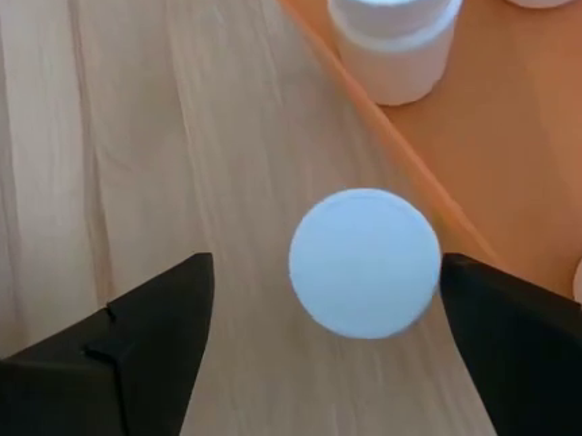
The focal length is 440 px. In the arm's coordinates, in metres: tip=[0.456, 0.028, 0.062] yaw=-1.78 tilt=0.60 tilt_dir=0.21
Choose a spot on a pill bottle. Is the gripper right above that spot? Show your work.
Pill bottle: pixel (365, 263)
Where the gripper would land: (326, 267)
Gap right in the picture ≈ 0.011 m
Gap up in the picture ≈ 0.001 m
Picture right, in the arm's axes = (cos(yaw), sin(yaw)) = (cos(-1.78), sin(-1.78)) = (-0.208, -0.978)
Picture up, in the arm's axes = (-sin(yaw), cos(yaw)) = (0.978, -0.208)
Move = gap right · picture right + gap up · picture up = 0.011 · (-0.208, -0.978) + 0.001 · (0.978, -0.208) = (-0.001, -0.011) m
Goal = tip + move = (0.456, 0.028) + (-0.001, -0.011) = (0.455, 0.017) m
Length of the move = √((-0.001)² + (-0.011)²) = 0.011 m
Lined up (within 0.02 m)? 0.011 < 0.02, so yes
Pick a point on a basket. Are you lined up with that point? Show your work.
Basket: pixel (551, 127)
Where the gripper would land: (326, 267)
Gap right in the picture ≈ 0.074 m
Gap up in the picture ≈ 0.052 m
Picture right, in the arm's axes = (cos(yaw), sin(yaw)) = (cos(-1.78), sin(-1.78)) = (-0.208, -0.978)
Picture up, in the arm's axes = (-sin(yaw), cos(yaw)) = (0.978, -0.208)
Move = gap right · picture right + gap up · picture up = 0.074 · (-0.208, -0.978) + 0.052 · (0.978, -0.208) = (0.035, -0.083) m
Goal = tip + move = (0.456, 0.028) + (0.035, -0.083) = (0.491, -0.055) m
Length of the move = √(0.035² + (-0.083)²) = 0.090 m
Lined up (within 0.02 m)? 0.090 ≥ 0.02, so no
